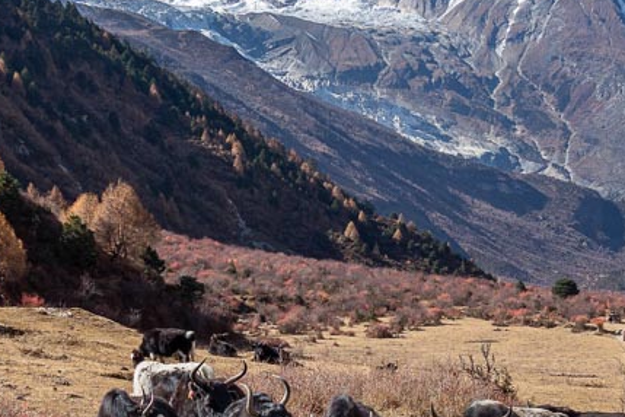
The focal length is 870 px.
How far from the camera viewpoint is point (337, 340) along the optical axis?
4354cm

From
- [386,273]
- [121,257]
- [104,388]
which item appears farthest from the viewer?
[386,273]

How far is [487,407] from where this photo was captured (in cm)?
973

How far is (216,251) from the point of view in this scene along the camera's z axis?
77.1 meters

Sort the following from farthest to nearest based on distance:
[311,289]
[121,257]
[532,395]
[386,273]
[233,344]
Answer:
[386,273], [311,289], [121,257], [233,344], [532,395]

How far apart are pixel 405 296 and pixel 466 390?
44813 millimetres

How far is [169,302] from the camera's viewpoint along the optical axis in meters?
42.1

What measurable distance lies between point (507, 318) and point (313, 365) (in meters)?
31.6

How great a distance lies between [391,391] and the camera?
59.7 ft

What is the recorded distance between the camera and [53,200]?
7146 centimetres

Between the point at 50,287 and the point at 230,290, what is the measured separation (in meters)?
19.2

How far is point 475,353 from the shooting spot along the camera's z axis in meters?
39.0

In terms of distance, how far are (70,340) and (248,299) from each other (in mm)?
30690

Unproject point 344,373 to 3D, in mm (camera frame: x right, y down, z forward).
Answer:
(770, 3817, 20079)

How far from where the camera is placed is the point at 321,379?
706 inches

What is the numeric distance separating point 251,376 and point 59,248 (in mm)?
24571

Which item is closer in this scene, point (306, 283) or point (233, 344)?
point (233, 344)

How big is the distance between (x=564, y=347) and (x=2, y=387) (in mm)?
34750

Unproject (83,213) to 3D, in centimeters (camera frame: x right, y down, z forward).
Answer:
(-1327, 30, 5199)

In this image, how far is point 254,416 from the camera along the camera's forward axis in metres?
8.79

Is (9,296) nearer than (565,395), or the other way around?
(565,395)

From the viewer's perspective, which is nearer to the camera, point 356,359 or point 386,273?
point 356,359

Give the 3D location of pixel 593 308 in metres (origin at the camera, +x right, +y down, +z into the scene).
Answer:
(21.54, 7.67, 64.91)
